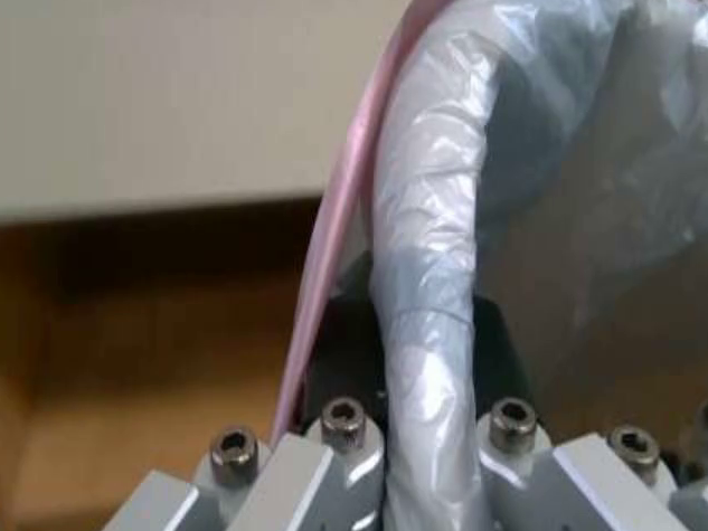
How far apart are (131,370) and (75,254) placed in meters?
0.155

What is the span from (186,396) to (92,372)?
91 mm

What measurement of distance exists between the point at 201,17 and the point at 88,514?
0.319m

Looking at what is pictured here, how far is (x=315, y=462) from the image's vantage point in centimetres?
8.4

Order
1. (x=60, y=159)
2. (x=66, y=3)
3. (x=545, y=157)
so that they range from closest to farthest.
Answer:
(x=545, y=157)
(x=66, y=3)
(x=60, y=159)

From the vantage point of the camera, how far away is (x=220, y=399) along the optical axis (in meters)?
0.496

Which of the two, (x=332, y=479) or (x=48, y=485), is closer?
(x=332, y=479)

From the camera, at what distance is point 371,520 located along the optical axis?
0.095 meters

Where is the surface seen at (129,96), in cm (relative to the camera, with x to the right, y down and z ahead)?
(-11.1, -6.3, 27.0)

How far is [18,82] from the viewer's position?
254 mm

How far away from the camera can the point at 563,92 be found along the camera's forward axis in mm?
123

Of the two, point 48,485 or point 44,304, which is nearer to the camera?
point 48,485

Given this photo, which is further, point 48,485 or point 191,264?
point 191,264

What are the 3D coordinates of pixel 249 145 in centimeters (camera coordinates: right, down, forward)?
(-5.7, -4.9, 29.8)

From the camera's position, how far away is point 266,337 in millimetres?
547

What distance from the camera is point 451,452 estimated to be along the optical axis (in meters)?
0.093

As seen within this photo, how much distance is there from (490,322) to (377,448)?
0.039 m

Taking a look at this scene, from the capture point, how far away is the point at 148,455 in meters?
0.454

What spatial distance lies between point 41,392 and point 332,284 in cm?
45.3

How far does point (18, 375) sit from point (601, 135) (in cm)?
45.6

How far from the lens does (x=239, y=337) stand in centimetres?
54.4

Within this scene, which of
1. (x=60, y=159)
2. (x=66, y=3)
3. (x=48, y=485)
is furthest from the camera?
(x=48, y=485)

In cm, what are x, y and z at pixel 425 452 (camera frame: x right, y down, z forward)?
(1.2, 2.4, 9.2)
